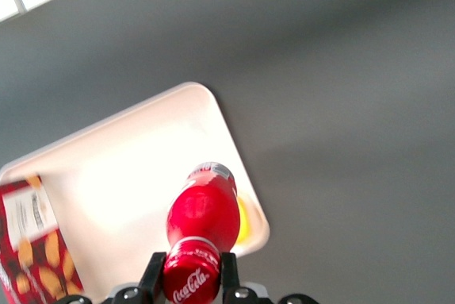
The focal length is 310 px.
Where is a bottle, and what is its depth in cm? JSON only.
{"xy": [202, 220], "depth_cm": 17.1}
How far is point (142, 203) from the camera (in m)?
0.466
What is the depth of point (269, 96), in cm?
43.3
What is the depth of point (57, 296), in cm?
43.0
